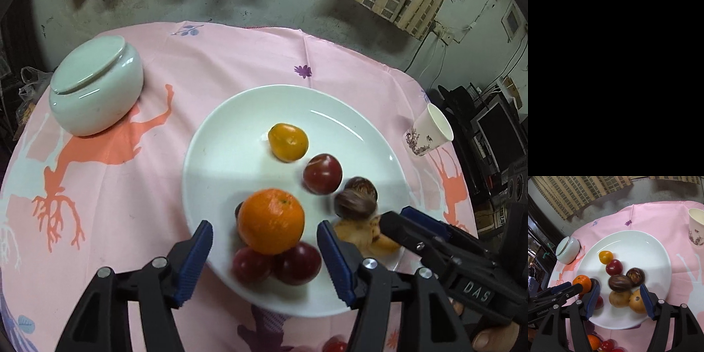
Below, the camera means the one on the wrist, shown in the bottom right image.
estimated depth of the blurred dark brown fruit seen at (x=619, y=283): 14.0 cm
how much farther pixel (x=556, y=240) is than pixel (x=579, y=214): 22.0 cm
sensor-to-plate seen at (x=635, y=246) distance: 21.7 cm
